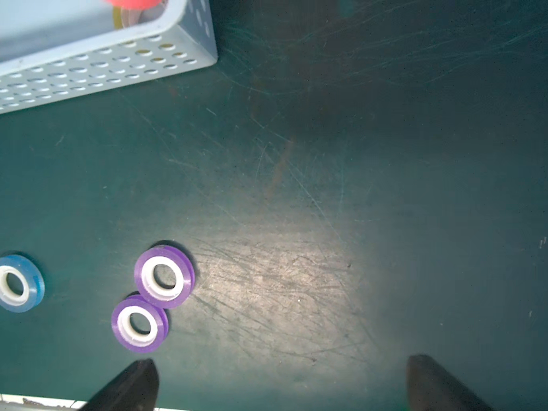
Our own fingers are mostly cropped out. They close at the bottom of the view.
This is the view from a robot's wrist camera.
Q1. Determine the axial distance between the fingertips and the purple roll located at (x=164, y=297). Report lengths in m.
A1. I'd say 0.130 metres.

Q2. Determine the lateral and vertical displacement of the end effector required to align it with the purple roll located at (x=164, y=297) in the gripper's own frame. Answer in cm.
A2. It's 10.4 centimetres to the left and 7.3 centimetres down in the gripper's frame.

